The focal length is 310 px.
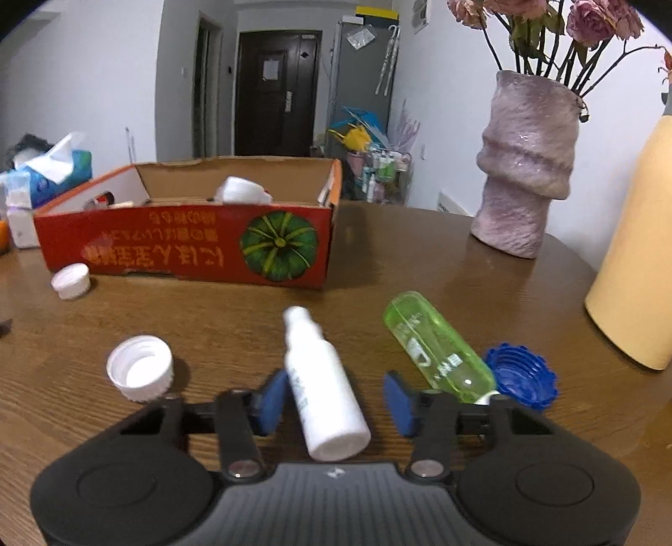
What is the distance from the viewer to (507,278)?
12.32 inches

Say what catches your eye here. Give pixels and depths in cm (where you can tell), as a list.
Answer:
- white spray bottle (321, 387): 12.5 cm
- green transparent bottle (437, 349)
- white cap (141, 372): 15.3 cm
- blue ridged cap (525, 376): 17.4 cm

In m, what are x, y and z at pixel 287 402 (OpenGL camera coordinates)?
(-0.025, -0.051, -0.154)

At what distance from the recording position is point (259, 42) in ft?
10.335

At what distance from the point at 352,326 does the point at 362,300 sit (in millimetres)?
34

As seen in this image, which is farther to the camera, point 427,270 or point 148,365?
point 427,270

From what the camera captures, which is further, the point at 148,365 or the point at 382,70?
the point at 382,70

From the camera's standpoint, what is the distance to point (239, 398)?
0.089 m

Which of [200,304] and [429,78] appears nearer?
[200,304]

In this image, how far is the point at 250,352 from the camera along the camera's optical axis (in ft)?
0.626

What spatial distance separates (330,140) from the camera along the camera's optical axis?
2.592 meters

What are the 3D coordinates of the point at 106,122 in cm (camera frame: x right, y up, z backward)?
(-202.9, 158.1, -182.4)

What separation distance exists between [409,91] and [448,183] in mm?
1118

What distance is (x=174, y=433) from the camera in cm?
6.6

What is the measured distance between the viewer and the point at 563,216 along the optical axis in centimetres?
55.5

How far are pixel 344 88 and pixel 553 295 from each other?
2.772 meters

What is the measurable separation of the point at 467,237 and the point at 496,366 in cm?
26.8

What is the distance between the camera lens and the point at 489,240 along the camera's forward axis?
381mm
